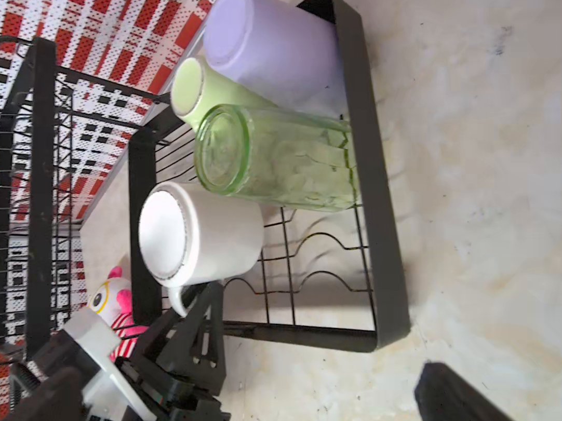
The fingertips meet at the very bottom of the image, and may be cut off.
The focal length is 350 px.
Operator: Checking alignment with the rack at (x=383, y=214): does the arm go left or right? Reply in plain English.
Robot: Right, that's it.
Operator: Tell me the distance between the camera and the rack at (x=383, y=214). Reply in plain English.
Robot: The depth is 11.3 in.
